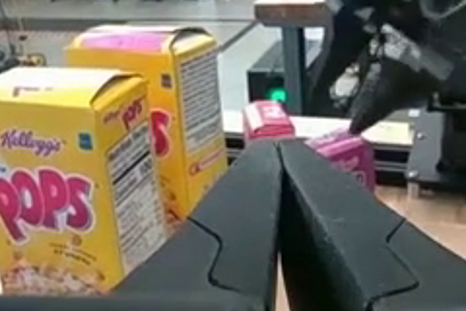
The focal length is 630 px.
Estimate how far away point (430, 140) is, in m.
0.778
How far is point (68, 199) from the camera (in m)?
0.275
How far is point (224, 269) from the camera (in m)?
0.063
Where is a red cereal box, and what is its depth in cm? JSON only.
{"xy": [266, 121], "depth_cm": 61.4}
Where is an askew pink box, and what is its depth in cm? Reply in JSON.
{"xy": [344, 146], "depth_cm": 55.1}
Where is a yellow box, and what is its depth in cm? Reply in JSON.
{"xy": [167, 55], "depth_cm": 31.9}
